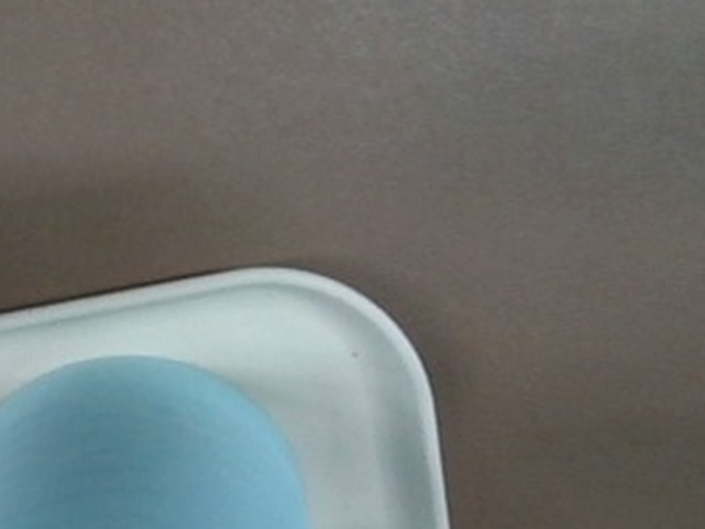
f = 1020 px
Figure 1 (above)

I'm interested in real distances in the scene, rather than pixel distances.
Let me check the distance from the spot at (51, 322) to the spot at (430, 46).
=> roughly 9.2 cm
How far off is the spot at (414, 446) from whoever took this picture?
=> roughly 21.7 cm
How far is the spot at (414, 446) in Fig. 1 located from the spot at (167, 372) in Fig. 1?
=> roughly 5.4 cm
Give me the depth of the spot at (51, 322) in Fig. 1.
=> roughly 19.7 cm
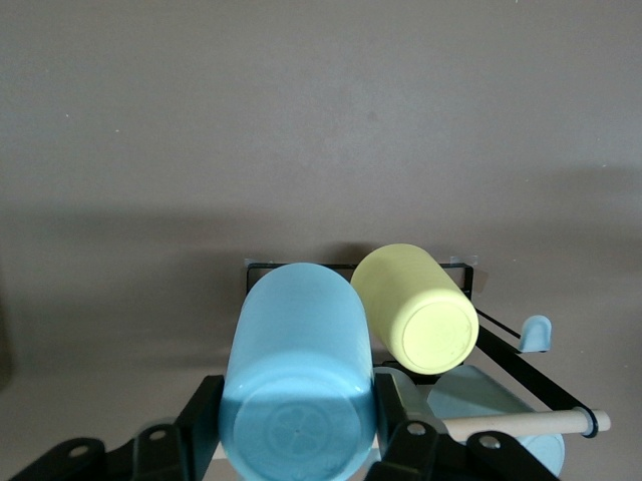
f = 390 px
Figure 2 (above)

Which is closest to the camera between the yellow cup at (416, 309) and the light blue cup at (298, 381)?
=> the light blue cup
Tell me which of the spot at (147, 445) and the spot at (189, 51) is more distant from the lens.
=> the spot at (189, 51)
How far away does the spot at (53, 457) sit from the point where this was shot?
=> roughly 10.2 cm
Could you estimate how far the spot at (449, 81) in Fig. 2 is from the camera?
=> roughly 37.2 cm
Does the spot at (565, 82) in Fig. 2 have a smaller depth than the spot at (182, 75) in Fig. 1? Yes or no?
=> no
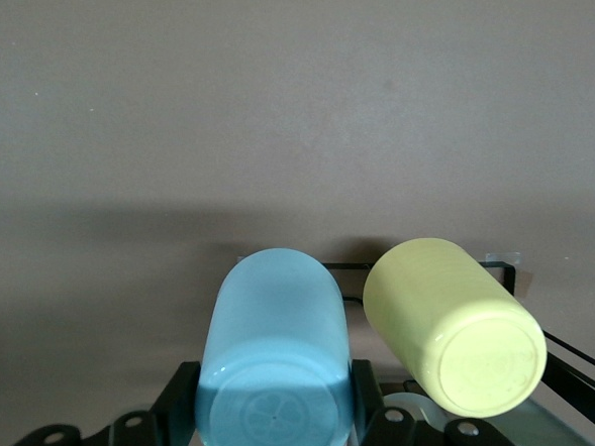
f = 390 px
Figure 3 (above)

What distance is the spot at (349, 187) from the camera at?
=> roughly 31.7 cm
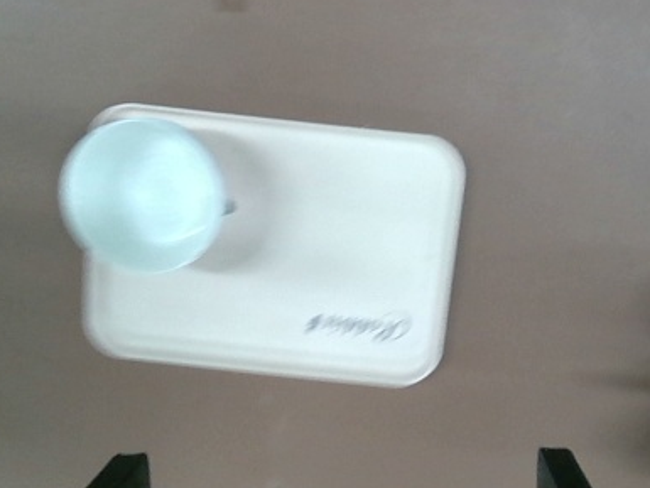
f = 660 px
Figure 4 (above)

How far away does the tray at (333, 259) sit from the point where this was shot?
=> roughly 56.2 cm
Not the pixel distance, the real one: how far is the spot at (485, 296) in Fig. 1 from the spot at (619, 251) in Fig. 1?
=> roughly 2.9 cm
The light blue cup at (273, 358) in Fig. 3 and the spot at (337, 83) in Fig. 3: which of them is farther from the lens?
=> the spot at (337, 83) in Fig. 3
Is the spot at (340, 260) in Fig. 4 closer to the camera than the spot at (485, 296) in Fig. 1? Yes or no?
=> no
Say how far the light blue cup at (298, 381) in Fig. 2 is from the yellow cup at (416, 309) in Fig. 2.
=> roughly 12.1 cm
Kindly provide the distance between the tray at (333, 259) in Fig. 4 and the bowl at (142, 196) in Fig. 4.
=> roughly 16.4 cm
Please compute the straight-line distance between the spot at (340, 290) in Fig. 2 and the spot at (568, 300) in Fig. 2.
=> roughly 37.4 cm
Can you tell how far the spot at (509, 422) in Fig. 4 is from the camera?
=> roughly 58.6 cm
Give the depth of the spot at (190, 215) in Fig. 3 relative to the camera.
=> roughly 31.1 cm
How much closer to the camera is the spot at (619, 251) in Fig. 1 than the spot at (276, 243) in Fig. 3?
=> 9.6 cm
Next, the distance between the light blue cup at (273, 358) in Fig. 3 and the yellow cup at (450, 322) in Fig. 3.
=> roughly 8.2 cm
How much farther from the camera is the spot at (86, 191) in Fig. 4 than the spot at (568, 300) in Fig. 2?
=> 7.7 cm
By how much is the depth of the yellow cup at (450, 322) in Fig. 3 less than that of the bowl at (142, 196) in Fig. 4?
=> 38.2 cm
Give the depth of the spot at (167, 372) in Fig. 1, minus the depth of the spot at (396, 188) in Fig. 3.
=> -11.8 cm
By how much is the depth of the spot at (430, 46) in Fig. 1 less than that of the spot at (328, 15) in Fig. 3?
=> 8.9 cm
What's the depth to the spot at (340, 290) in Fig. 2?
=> roughly 19.2 cm
